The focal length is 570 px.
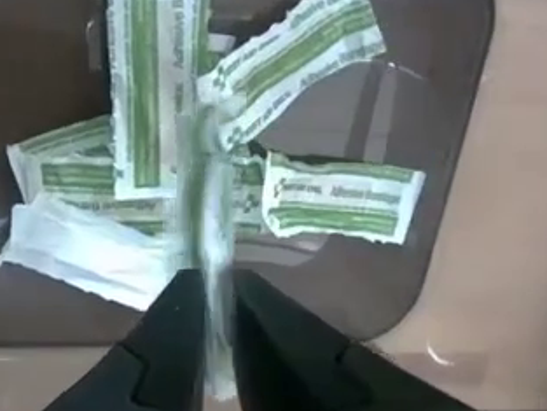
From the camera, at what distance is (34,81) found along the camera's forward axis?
129mm

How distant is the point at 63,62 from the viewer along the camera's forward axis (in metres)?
0.131

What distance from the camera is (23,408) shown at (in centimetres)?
15.4

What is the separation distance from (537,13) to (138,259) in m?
0.130

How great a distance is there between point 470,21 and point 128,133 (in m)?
0.101

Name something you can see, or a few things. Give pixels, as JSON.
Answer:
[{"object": "narrow green-printed strip", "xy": [212, 266]}]

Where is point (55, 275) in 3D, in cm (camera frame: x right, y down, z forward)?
(-5.7, 1.8, 14.0)

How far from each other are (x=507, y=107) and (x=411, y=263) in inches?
2.14

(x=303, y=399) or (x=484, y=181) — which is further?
(x=484, y=181)

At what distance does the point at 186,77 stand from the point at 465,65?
0.084 m

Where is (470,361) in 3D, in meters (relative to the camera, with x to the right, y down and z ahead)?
(0.068, 0.055, 0.212)

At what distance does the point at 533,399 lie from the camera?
233mm

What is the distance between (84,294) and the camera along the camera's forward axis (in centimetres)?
15.1

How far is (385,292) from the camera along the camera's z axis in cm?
19.0

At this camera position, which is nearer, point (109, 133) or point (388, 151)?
point (109, 133)

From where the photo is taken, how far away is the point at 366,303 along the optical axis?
189 mm

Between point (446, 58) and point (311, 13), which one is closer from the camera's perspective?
point (311, 13)

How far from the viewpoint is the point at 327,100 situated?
0.524 feet
